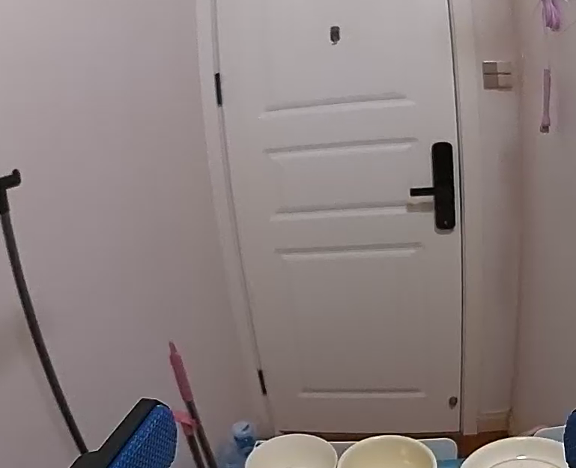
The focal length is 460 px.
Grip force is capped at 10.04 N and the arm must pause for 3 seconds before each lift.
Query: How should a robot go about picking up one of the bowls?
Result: Grip it gently by the rim and keep it level while lifting.
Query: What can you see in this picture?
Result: There is a closed door with a dark lock and handle, a wall switch, some pale bowls, a few long poles, a clear bluish bottle-like item and a purple hanging item.
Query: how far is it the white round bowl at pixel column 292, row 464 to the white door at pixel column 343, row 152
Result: Around 1.06 m, point to point.
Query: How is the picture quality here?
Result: The light is soft and a bit dim, and the image looks slightly soft but clear enough to make out the main objects.
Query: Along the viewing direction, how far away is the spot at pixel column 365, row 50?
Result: The spot at pixel column 365, row 50 sits about 1.32 m away.
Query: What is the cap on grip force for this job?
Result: The grip force is capped at 10.04 N.
